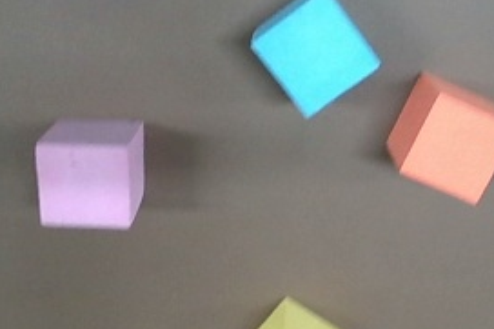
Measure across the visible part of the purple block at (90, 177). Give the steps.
True size ≈ 7.7 cm
Edges: (90, 120), (90, 226)
Apparent size = 226 − 120 = 106 px
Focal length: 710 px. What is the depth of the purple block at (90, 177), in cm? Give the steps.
Distance from the camera = focal length × true size / apparent size = 710 × 7.7 / 106 = 51.6 cm
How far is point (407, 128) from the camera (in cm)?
48.3
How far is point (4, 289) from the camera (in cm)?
57.6
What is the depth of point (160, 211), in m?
0.548
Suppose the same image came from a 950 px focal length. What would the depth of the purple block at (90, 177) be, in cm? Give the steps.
Distance from the camera = focal length × true size / apparent size = 950 × 7.7 / 106 = 69.0 cm
